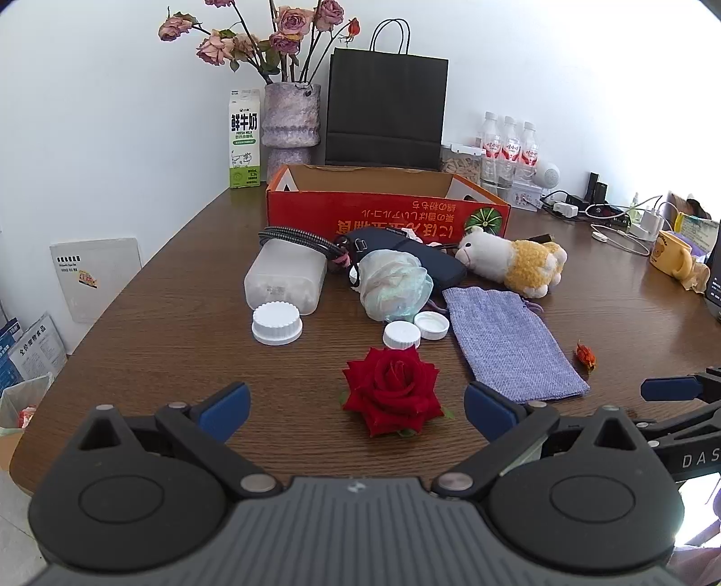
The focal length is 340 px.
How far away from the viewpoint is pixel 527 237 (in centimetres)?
53.3

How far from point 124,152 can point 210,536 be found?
998 millimetres

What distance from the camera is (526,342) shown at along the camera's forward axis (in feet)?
0.855

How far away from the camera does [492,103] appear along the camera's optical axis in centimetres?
70.7

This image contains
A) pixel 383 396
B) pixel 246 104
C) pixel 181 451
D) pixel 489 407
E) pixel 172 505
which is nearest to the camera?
pixel 172 505

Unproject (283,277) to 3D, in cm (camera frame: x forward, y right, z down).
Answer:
(26.8, -6.0, -1.9)

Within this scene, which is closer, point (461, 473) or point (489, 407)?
point (461, 473)

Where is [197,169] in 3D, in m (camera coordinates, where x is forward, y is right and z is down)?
(0.749, -0.413, -0.341)

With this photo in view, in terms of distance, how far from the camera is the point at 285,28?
0.443 metres

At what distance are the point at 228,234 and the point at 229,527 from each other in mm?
449

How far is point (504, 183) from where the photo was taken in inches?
26.50

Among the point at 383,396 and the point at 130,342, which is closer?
the point at 383,396

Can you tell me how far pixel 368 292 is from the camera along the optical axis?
0.878 feet

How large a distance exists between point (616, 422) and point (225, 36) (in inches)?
28.10

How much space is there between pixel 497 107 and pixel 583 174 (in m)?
0.360

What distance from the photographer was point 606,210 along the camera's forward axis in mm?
785

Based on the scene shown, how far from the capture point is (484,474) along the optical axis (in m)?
0.062

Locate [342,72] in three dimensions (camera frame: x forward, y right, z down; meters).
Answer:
(0.580, -0.031, -0.474)

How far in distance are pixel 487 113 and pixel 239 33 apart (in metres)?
0.635

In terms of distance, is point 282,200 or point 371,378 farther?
point 282,200

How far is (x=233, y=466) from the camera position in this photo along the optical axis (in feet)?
0.211

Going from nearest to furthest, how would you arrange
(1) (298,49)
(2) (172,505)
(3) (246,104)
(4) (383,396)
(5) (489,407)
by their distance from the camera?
1. (2) (172,505)
2. (5) (489,407)
3. (4) (383,396)
4. (1) (298,49)
5. (3) (246,104)

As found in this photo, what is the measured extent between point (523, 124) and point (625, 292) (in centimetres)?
58.2
